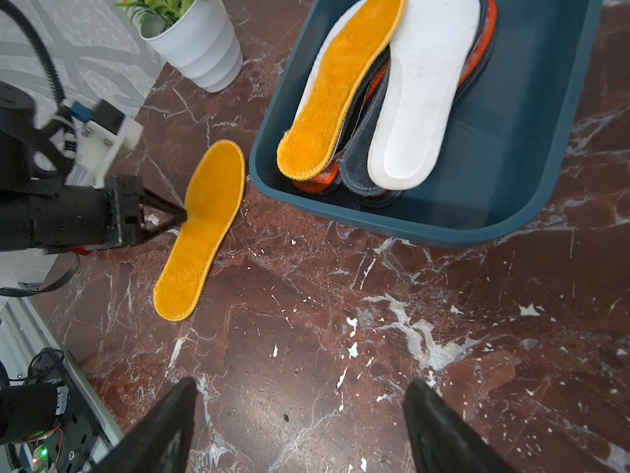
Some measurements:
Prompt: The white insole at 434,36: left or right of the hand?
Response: right

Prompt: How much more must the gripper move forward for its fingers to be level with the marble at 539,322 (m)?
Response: 0.093 meters

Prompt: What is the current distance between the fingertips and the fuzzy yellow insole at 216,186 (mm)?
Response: 338 millimeters

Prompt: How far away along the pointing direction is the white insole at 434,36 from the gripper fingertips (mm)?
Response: 248 millimeters

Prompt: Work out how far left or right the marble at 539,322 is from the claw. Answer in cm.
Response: right by 18.2 centimeters

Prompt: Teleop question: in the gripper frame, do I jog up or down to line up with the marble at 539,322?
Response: down

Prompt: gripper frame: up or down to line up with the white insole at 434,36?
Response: up

